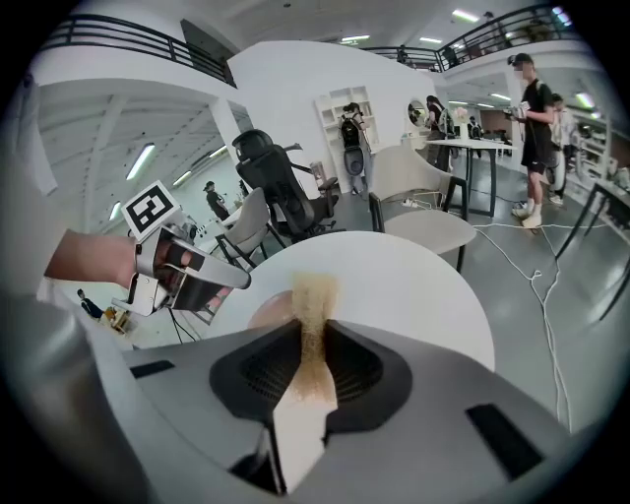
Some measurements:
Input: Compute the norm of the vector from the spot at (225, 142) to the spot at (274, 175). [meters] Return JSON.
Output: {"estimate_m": 2.020}
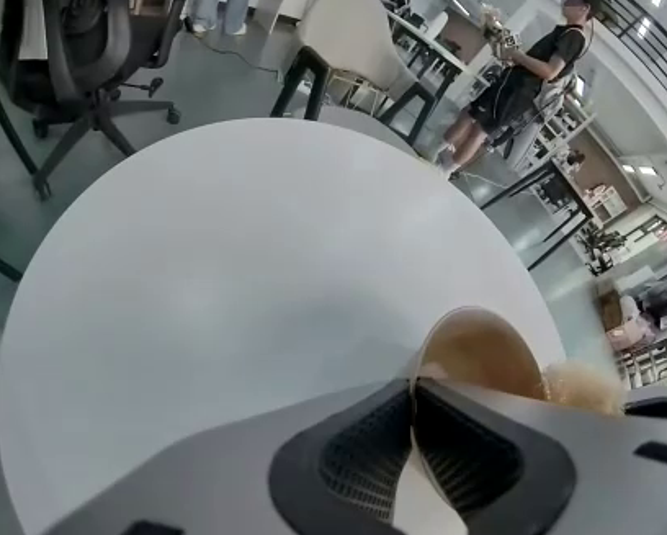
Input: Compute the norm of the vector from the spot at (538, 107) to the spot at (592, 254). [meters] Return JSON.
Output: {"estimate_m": 3.898}
